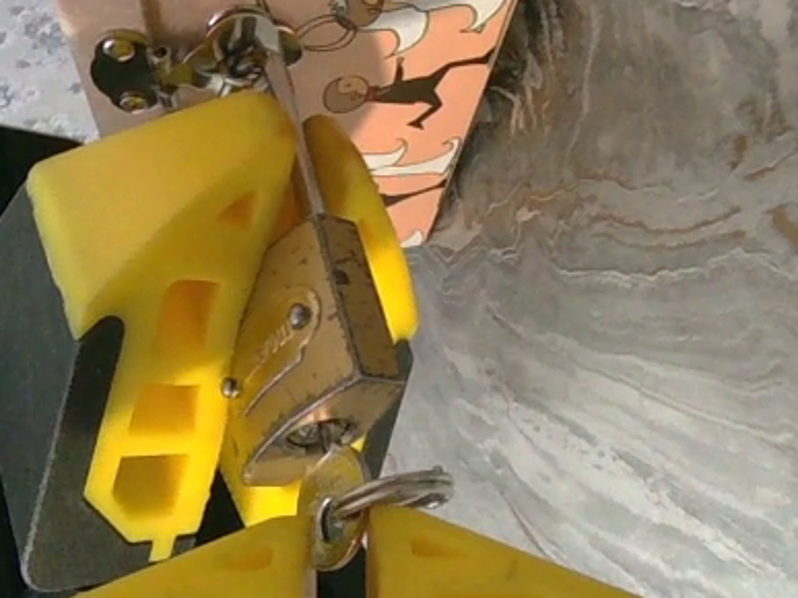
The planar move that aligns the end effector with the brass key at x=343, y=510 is 0.0 cm right and 0.1 cm up.
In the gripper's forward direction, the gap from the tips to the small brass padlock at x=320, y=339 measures 1.7 cm.
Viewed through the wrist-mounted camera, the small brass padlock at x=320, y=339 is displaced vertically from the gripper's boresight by 1.9 cm up.
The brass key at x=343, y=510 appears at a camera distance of 9.8 cm.
